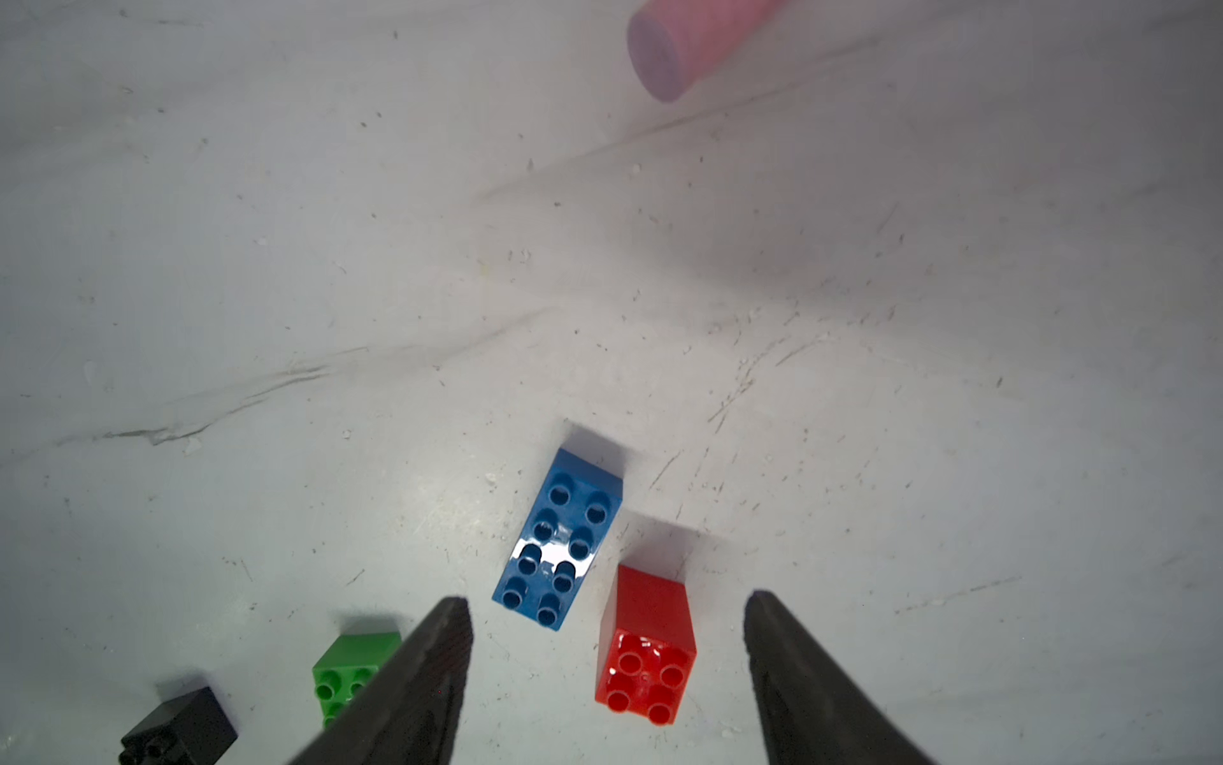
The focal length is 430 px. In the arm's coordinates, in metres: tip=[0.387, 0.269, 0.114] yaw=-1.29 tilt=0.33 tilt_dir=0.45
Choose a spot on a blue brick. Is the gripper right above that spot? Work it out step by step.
Blue brick: at (579, 498)
Going straight down, the gripper lands at: (620, 466)
Offset right in the picture ≈ -0.016 m
Offset up in the picture ≈ -0.008 m
Picture right, in the arm's axes = (cos(yaw), sin(yaw)) = (cos(-1.29), sin(-1.29)) = (0.277, -0.961)
Picture up, in the arm's axes = (-sin(yaw), cos(yaw)) = (0.961, 0.277)
Move = offset right × picture right + offset up × picture up = -0.016 × (0.277, -0.961) + (-0.008) × (0.961, 0.277) = (-0.012, 0.013) m
Goal = tip + move = (0.387, 0.269) + (-0.012, 0.013) = (0.375, 0.282) m
Length of the move = √((-0.012)² + 0.013²) = 0.018 m
Lined up (within 0.02 m)? 0.018 < 0.02, so yes
